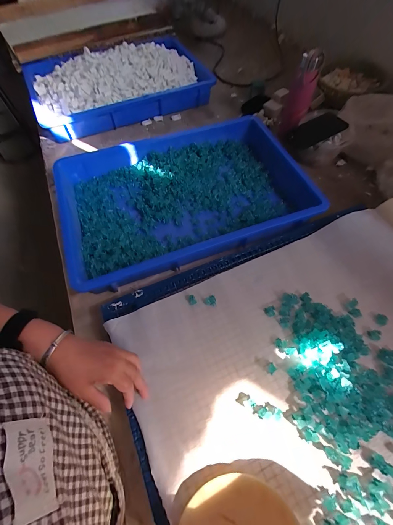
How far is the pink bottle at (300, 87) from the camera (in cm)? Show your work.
Endpoints: (316, 47), (282, 135)
True span ≈ 25.5 cm
Apparent span = sqrt((316 - 282)^2 + (135 - 47)^2) = 94 px
Focal length ≈ 250 px
Depth = focal length * true span / apparent span = 250 * 25.5 / 94 = 67.8 cm
